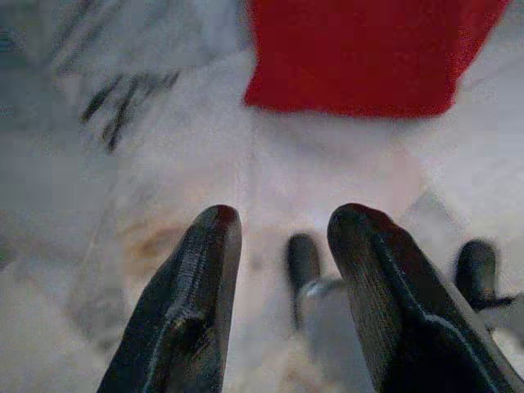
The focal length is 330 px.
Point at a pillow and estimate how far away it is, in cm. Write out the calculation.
Pixel: (368, 53)
Edge pixels: (256, 59), (474, 59)
Apparent size = 474 - 256 = 218 px
Physical size: about 32.2 cm
Depth = focal length * physical size / apparent size = 330 * 32.2 / 218 = 48.7 cm
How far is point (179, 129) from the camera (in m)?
0.65
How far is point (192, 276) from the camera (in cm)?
6.4
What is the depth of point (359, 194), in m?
0.63
